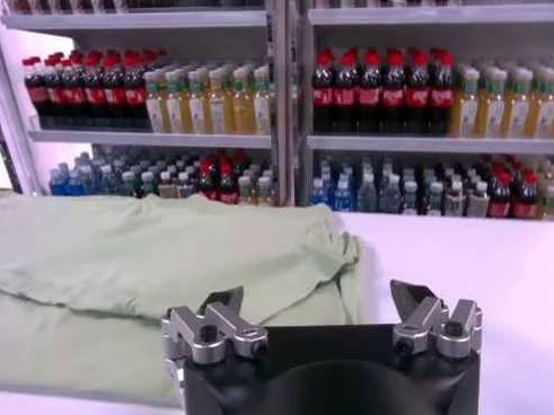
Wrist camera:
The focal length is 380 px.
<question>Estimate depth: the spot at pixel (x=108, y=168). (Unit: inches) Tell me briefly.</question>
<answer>The spot at pixel (x=108, y=168) sits 54.5 in from the camera.</answer>
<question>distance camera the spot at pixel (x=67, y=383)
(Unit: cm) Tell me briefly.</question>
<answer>The spot at pixel (x=67, y=383) has a depth from the camera of 26.4 cm.</answer>
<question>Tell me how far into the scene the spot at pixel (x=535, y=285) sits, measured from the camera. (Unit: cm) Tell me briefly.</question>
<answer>The spot at pixel (x=535, y=285) sits 32.8 cm from the camera.</answer>
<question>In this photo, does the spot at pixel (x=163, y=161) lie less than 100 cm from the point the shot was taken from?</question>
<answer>No</answer>
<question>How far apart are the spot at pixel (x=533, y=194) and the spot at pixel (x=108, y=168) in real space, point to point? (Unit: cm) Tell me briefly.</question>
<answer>The distance from the spot at pixel (x=533, y=194) to the spot at pixel (x=108, y=168) is 140.8 cm.</answer>
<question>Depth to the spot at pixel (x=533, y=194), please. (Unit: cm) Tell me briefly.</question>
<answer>The distance from the camera to the spot at pixel (x=533, y=194) is 106.1 cm.</answer>
